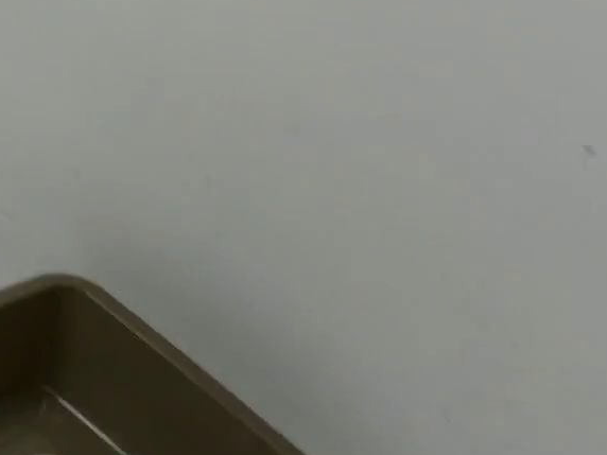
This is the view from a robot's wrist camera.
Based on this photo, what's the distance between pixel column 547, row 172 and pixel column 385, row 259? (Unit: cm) My estimate is 10.9 cm.
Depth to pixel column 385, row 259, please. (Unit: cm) Estimated at 51.0 cm.
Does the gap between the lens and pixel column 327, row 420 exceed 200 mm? Yes
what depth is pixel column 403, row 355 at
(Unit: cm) I'd estimate 52.4 cm.
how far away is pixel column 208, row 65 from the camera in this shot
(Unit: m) Its depth is about 0.548 m.
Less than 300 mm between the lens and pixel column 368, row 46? No
